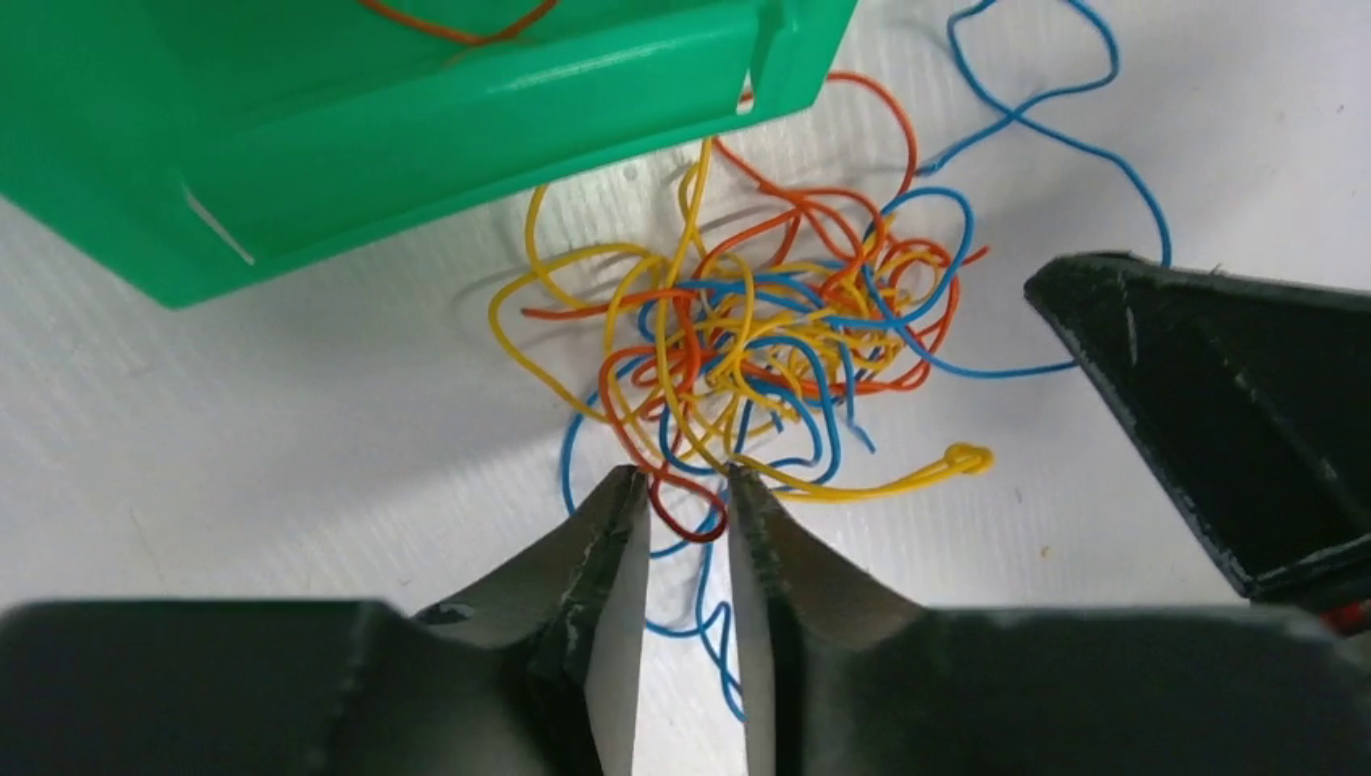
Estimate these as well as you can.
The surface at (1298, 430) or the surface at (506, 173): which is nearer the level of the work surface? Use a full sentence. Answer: The one that's lower is the surface at (506, 173).
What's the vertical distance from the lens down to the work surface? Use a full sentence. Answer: The camera is 15.4 centimetres above the work surface.
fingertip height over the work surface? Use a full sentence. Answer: The fingertips are 3.0 centimetres off the work surface.
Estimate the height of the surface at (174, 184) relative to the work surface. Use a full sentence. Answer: Relative to the work surface, the height of the surface at (174, 184) is 4.8 centimetres.
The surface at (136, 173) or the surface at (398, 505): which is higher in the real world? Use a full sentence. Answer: Of the surface at (136, 173) and the surface at (398, 505), the surface at (136, 173) is higher.
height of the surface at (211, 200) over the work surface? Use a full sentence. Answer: Measured up from the work surface, the surface at (211, 200) is at 4.4 centimetres.
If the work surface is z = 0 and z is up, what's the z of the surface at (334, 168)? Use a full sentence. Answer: The surface at (334, 168) is 4.1 centimetres above the work surface.
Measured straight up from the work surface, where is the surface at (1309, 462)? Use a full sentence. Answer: The surface at (1309, 462) is 8.3 centimetres above the work surface.
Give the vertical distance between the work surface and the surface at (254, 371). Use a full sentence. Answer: Relative to the work surface, the height of the surface at (254, 371) is 0.0 centimetres.
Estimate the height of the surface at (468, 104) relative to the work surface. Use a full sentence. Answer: Measured up from the work surface, the surface at (468, 104) is at 4.5 centimetres.
